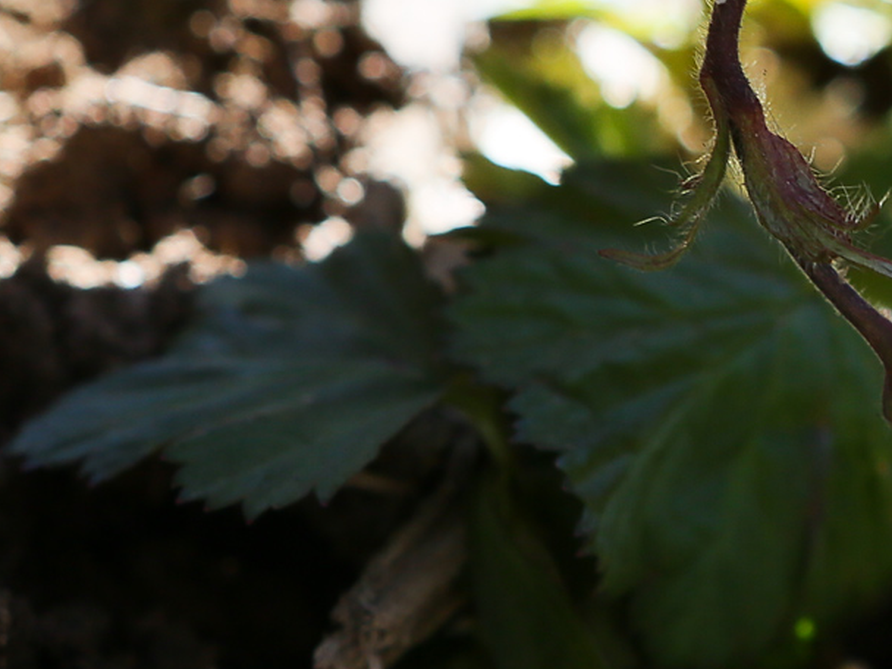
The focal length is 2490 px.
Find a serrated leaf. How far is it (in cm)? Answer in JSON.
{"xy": [697, 418], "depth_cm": 18.2}
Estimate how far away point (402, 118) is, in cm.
22.8
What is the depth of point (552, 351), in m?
0.178
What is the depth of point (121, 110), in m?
0.208
